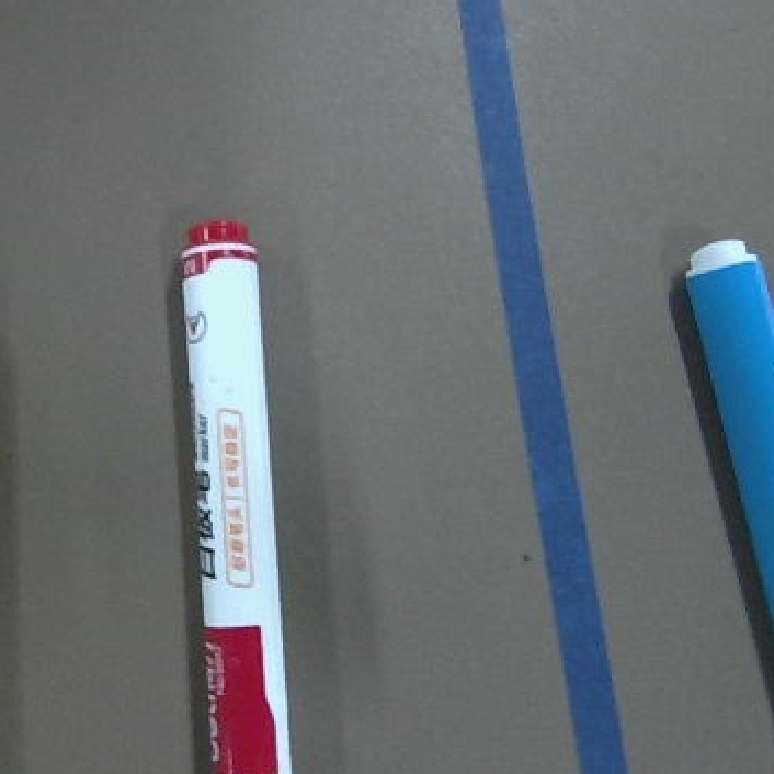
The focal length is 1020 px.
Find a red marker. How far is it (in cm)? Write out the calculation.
Location: (246, 696)
Endpoints: (201, 549), (275, 544)
Size in pixels = sqrt((275 - 201)^2 + (549 - 544)^2) = 74 px
True size: about 1.4 cm
Depth = focal length * true size / size in pixels = 1020 * 1.4 / 74 = 19.3 cm
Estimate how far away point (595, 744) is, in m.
0.208
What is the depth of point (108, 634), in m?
0.204
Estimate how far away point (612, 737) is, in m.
0.208
